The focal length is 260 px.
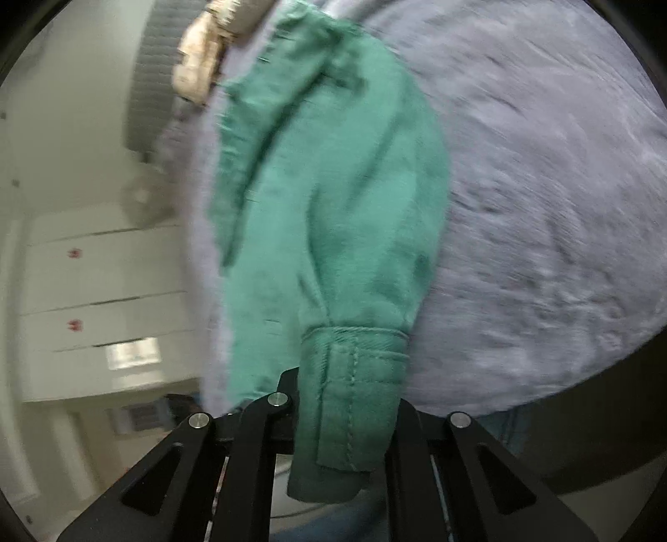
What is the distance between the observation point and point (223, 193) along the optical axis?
1.550 feet

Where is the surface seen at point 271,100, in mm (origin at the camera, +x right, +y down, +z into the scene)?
(-76, -242, 274)

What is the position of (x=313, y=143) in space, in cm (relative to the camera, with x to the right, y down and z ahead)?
(-1.4, -13.2, 21.9)

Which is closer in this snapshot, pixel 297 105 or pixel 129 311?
pixel 297 105

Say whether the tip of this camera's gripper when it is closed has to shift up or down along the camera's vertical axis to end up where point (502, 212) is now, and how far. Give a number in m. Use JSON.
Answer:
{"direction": "up", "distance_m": 0.071}

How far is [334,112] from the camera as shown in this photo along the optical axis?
0.632 feet

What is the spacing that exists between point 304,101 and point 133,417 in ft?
8.329

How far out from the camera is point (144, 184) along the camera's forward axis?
180.6cm

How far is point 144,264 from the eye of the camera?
189.9cm

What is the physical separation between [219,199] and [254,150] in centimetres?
21.9

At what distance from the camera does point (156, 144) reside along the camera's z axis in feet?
4.747

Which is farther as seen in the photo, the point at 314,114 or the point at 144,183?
the point at 144,183

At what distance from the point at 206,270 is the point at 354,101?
2.125ft

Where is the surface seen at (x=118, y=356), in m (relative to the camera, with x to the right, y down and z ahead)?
(-1.684, 0.611, 1.464)

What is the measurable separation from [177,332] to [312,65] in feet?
7.161

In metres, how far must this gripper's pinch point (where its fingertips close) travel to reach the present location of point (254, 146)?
0.320

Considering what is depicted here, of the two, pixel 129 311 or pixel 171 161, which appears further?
pixel 129 311

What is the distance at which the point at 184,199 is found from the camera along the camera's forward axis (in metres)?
1.011

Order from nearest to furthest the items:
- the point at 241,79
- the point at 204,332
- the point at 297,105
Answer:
the point at 297,105 → the point at 241,79 → the point at 204,332

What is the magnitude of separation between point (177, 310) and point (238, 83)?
2052mm

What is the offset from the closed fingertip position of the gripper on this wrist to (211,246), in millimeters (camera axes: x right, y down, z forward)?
(-311, -127, 495)

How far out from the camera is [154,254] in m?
1.998

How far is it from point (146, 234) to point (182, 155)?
1.303m

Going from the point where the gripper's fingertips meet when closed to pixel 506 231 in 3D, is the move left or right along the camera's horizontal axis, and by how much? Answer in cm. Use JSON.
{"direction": "right", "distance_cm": 8.7}

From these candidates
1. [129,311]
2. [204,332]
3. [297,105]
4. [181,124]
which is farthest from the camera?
[129,311]

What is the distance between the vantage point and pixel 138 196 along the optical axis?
1814 millimetres

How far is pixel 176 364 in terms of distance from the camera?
173.7 cm
